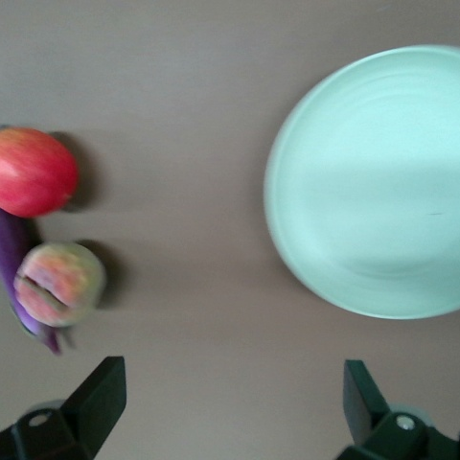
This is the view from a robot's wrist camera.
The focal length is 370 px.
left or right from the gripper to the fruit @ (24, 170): Left.
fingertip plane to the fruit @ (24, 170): 154 millimetres.
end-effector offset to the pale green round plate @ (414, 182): 145 millimetres right, 83 millimetres up, 167 millimetres forward.
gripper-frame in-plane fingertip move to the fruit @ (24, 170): 184 millimetres left, 94 millimetres up.
